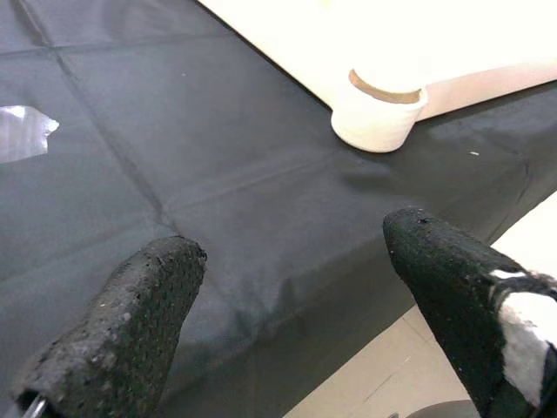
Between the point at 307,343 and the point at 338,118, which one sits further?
the point at 338,118

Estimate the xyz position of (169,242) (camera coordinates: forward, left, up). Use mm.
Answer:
(91, 29, -9)

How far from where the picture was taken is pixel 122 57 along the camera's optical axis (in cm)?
29.2

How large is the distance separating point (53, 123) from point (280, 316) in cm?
18.9

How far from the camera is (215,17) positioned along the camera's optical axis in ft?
1.213

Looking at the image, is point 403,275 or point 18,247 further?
point 18,247

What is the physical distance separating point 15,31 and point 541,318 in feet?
1.247

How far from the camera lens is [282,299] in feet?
0.579

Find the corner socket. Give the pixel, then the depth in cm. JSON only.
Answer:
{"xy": [379, 114], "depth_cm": 23.8}

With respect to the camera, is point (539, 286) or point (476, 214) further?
point (476, 214)

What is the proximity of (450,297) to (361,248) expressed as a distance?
0.133m

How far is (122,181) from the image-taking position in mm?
206

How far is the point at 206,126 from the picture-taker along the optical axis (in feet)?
0.836

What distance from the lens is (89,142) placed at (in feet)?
0.726

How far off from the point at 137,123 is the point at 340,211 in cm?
15.1

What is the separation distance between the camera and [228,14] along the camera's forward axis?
14.50 inches

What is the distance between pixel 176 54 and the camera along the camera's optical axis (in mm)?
311

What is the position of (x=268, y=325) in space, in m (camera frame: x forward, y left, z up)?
(0.169, 0.006, -0.056)
